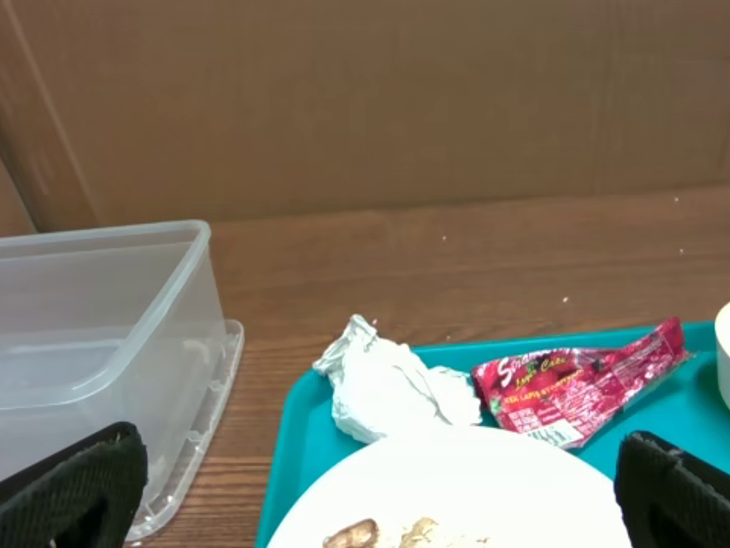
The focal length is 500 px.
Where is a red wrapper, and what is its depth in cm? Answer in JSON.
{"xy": [555, 393], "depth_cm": 30.3}
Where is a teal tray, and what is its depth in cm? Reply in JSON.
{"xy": [680, 411], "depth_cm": 29.9}
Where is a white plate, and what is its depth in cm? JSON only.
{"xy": [481, 478], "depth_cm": 25.6}
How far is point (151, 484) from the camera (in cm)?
27.0
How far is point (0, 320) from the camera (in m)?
0.416
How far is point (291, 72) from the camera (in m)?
0.549
